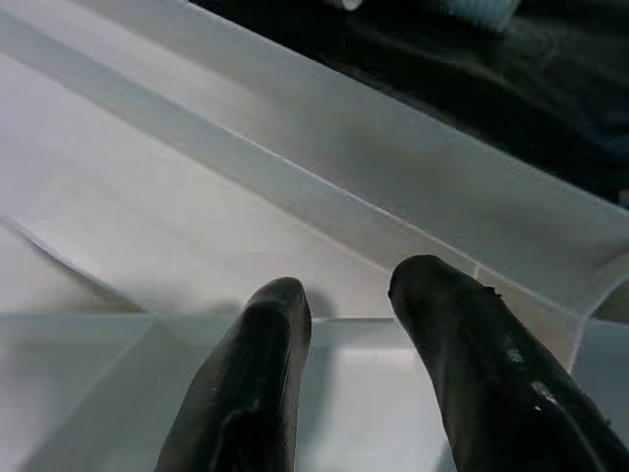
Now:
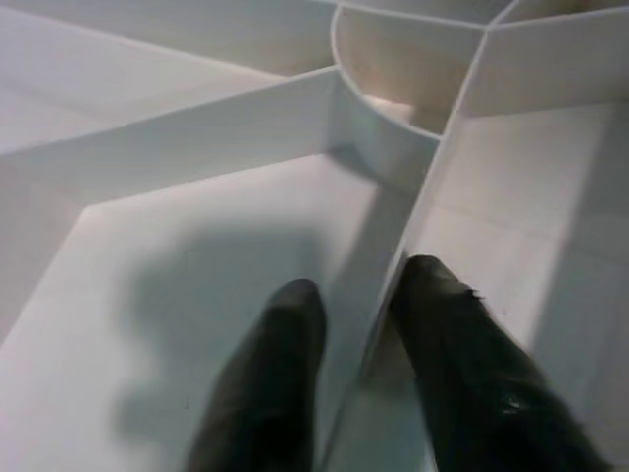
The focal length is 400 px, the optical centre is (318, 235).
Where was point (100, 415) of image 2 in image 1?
out of view
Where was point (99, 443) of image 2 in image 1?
out of view
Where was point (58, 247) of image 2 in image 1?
out of view
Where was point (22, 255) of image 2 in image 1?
out of view
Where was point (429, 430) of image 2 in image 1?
on the gripper
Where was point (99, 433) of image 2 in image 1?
out of view
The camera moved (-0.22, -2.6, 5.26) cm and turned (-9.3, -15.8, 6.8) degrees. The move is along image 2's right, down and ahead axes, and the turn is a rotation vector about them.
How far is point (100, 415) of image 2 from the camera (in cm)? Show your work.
Same point in image 1: out of view, so can't triangulate
Depth ~ 12.3 cm
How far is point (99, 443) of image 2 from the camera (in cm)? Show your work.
Same point in image 1: out of view, so can't triangulate
Depth ~ 11.9 cm
